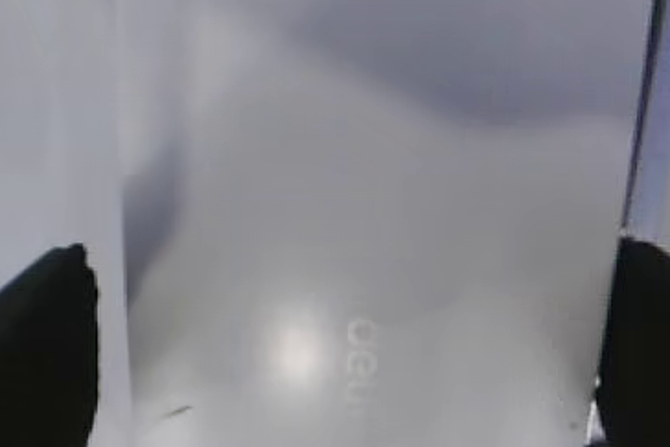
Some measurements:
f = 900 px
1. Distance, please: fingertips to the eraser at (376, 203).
1.8 cm
